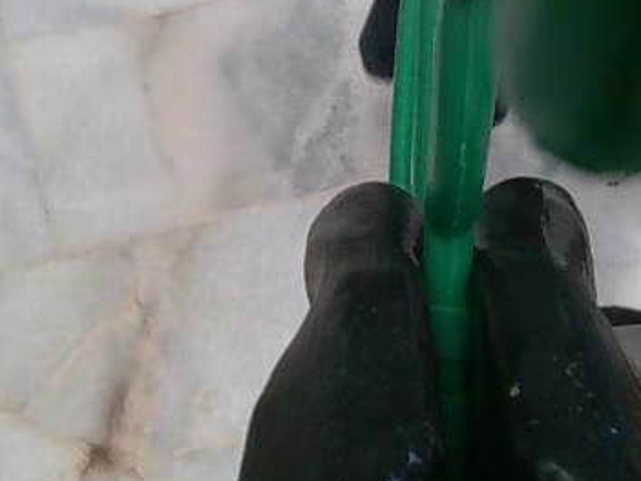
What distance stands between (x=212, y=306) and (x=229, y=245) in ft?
0.22

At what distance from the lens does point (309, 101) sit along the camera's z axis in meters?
0.81

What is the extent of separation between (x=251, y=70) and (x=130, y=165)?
170 millimetres

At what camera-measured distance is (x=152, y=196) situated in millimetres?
823

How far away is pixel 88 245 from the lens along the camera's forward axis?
825mm

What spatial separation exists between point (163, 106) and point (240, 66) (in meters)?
0.10

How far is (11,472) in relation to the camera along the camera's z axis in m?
0.81

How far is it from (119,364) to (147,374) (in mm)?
31

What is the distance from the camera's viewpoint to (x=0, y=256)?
83.6 centimetres

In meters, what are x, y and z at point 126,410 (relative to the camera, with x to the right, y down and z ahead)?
(-0.200, 0.176, 0.799)

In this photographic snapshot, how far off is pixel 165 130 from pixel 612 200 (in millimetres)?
495

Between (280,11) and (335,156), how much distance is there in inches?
7.19

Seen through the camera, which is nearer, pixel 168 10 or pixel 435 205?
pixel 435 205

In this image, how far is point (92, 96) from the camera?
0.85 m

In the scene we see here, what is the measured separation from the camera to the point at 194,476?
785 millimetres

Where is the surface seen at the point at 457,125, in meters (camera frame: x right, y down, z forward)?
(0.014, -0.012, 0.074)

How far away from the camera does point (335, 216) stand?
0.09m

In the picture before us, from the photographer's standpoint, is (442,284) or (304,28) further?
(304,28)

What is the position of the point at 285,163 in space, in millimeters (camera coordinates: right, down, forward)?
(-36, -84, 808)

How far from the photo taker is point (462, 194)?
78 millimetres
